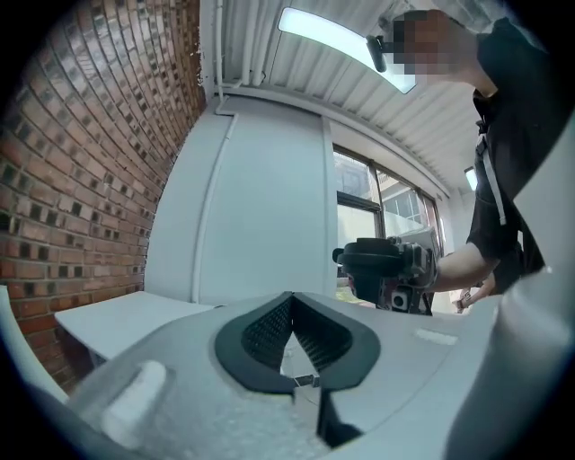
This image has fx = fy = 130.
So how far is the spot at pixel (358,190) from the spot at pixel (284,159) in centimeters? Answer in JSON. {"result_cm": 117}
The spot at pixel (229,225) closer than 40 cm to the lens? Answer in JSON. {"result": false}
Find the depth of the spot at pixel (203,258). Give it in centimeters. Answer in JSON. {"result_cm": 77}
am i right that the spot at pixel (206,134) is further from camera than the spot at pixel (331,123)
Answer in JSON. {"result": false}
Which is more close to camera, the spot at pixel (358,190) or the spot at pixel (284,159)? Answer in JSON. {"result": "spot at pixel (284,159)"}
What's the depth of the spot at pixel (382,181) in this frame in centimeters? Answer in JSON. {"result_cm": 193}
